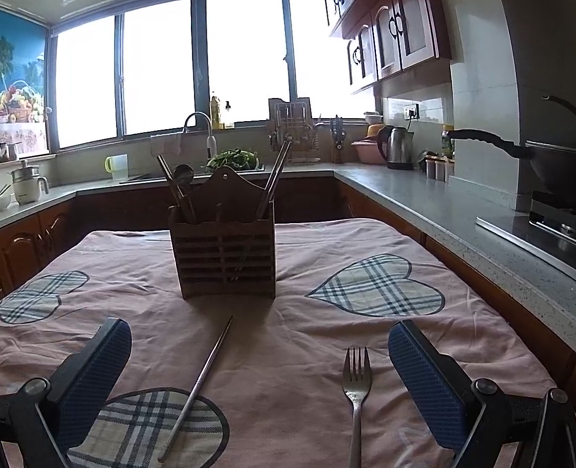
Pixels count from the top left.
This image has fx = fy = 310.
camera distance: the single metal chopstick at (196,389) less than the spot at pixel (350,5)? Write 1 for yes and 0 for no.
1

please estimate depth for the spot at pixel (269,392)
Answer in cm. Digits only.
25.7

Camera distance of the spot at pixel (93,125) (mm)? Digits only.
1998

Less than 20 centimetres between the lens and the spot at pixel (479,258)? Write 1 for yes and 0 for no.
0

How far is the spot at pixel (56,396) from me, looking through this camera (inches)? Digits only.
2.1

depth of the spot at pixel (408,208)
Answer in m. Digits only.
0.699

